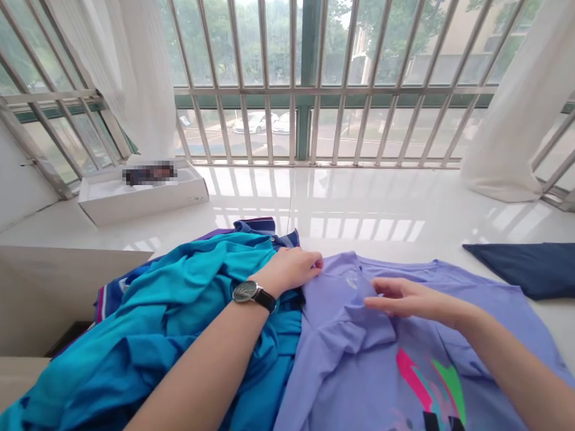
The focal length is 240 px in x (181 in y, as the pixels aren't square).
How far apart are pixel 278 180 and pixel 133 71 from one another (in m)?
0.79

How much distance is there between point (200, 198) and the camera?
34.06 inches

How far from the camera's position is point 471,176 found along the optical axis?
2.937ft

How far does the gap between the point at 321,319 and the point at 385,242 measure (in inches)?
50.51

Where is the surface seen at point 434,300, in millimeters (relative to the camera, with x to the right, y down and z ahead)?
(189, 142, 333)

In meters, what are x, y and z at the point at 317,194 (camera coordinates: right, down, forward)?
(0.162, -0.155, 1.300)

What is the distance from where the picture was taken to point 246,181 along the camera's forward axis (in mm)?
1262

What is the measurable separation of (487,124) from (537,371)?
95.5 cm

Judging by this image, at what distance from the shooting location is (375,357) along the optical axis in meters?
0.36

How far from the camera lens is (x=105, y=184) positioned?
0.84m

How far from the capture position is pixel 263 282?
359 mm

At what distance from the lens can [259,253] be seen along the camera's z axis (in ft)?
1.48

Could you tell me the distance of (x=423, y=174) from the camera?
1132mm

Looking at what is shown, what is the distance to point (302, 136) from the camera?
42.40 inches

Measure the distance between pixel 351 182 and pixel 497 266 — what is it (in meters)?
0.80

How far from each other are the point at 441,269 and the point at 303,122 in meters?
0.89

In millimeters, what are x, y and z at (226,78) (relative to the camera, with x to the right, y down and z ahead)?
(-233, -688, 853)

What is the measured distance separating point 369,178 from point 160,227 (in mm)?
956
